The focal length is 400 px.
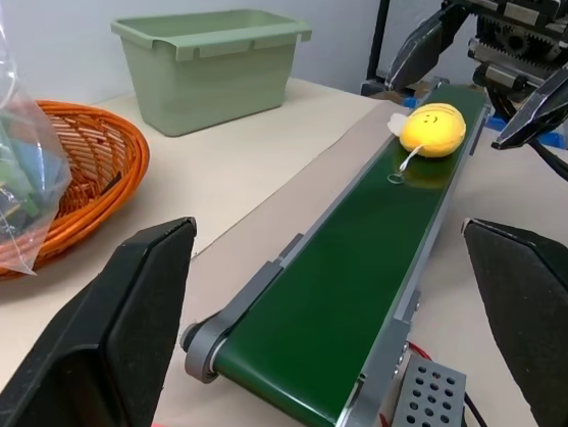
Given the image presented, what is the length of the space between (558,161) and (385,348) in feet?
0.622

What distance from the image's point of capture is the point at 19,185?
306 millimetres

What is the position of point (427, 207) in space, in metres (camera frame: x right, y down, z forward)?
(0.129, -0.005, 0.357)

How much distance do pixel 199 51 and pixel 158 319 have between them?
20.16 inches

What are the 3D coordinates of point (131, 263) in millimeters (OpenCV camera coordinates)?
(-27, 9, 73)

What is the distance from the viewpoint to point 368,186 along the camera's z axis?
381 mm

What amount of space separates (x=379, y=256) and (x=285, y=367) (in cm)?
11.6

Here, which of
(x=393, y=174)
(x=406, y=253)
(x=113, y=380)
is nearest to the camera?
(x=113, y=380)

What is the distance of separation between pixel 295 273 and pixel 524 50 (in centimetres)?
19.7

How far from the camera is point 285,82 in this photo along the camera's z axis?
27.67 inches

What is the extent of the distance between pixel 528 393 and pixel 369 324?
179 mm

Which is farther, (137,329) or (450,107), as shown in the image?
(450,107)

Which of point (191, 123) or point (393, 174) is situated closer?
point (393, 174)

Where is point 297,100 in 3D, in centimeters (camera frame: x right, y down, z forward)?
(2.5, -21.3, 75.5)

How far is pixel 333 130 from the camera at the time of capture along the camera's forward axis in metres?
0.654

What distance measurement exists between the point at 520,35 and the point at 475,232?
18.5 centimetres

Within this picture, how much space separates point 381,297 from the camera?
0.881 ft

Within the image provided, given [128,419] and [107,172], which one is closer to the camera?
[128,419]

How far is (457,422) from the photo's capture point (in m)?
0.240

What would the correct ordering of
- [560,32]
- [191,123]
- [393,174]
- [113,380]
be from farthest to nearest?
[191,123] → [393,174] → [560,32] → [113,380]

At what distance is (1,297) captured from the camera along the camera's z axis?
328 mm

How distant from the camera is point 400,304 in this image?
26.5 cm

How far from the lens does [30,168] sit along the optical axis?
0.327 meters
